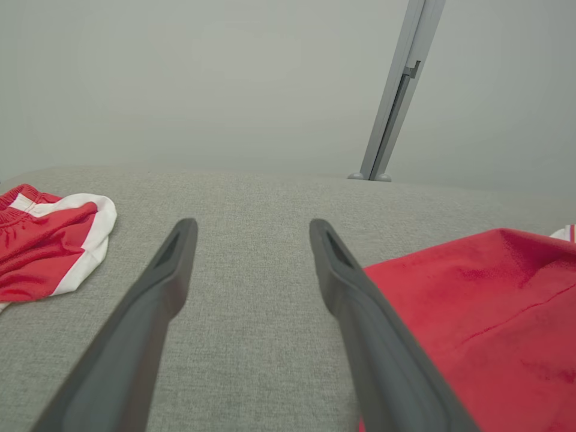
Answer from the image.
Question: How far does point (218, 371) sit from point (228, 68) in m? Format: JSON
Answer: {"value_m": 0.579}

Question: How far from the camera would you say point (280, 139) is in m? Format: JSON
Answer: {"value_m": 0.684}

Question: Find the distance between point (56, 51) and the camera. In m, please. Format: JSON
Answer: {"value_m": 0.543}

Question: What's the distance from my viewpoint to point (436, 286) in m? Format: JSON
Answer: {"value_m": 0.247}

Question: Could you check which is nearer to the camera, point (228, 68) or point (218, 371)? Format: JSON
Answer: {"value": "point (218, 371)"}

